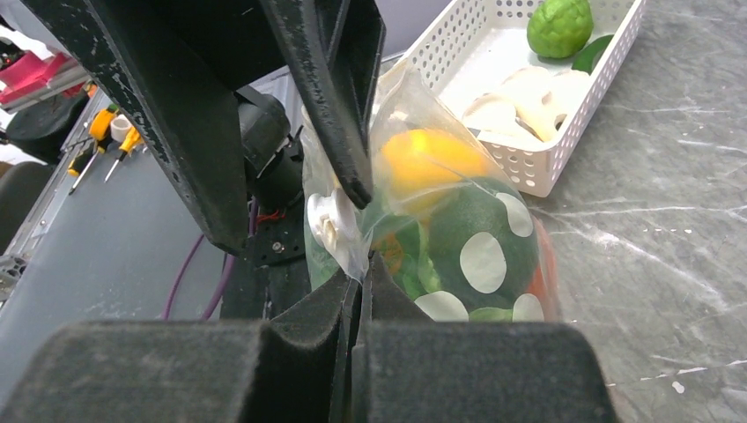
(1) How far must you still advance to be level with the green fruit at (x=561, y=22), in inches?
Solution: 14 inches
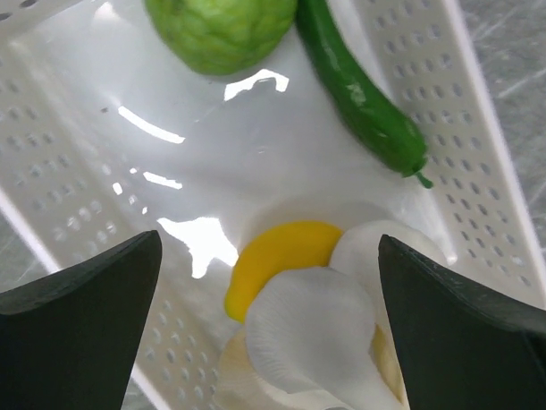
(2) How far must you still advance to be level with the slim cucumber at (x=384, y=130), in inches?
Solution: 4 inches
